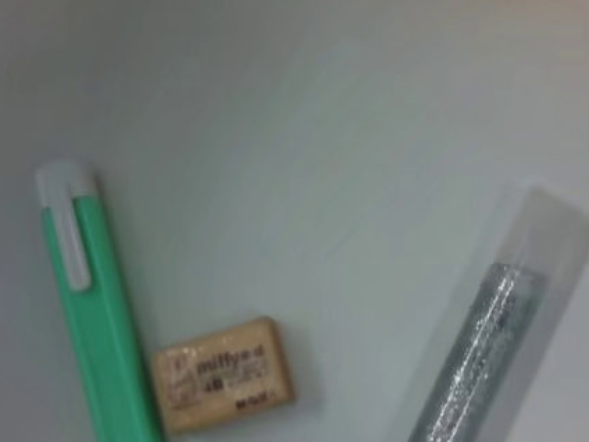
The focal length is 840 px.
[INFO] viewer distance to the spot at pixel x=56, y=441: 22.4 centimetres.
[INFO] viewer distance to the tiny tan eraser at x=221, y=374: 20.5 centimetres.
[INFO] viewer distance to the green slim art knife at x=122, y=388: 21.2 centimetres.
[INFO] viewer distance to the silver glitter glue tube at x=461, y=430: 20.4 centimetres.
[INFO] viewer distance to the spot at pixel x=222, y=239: 22.7 centimetres.
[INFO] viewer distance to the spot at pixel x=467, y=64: 22.4 centimetres.
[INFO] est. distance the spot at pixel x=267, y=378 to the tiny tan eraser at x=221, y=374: 1.1 centimetres.
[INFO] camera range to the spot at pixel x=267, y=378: 20.3 centimetres.
